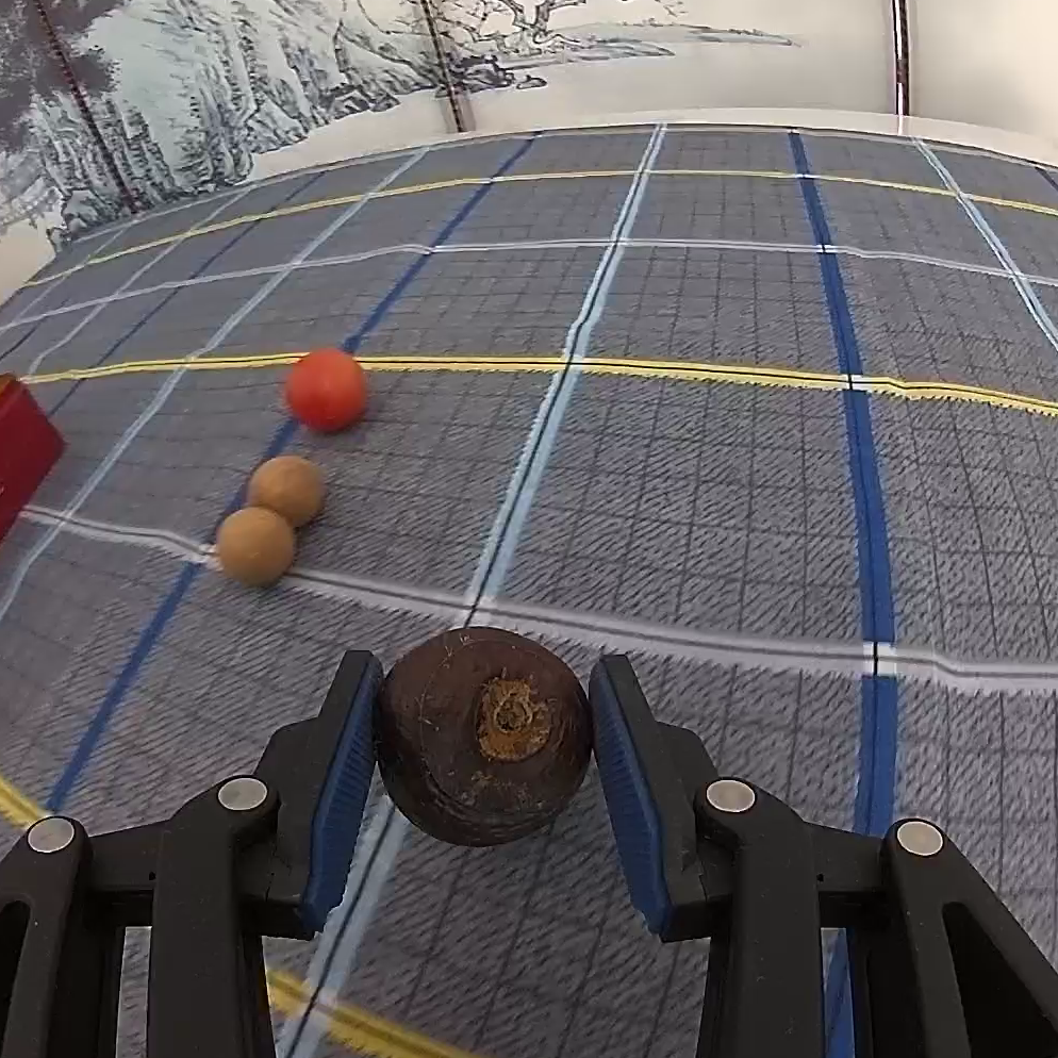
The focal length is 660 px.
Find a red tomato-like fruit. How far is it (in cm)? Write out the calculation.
Location: (329, 385)
Opposite edges: (325, 349), (325, 431)
Span in the image = 431 - 349 = 82 px
Real span ≈ 3.1 cm
Distance from the camera = focal length · real span / span in the image = 660 · 3.1 / 82 = 25.0 cm
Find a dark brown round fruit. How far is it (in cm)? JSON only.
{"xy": [482, 726], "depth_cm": 10.7}
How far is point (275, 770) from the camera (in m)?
0.085
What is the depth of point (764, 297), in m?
0.247
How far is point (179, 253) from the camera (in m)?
0.495
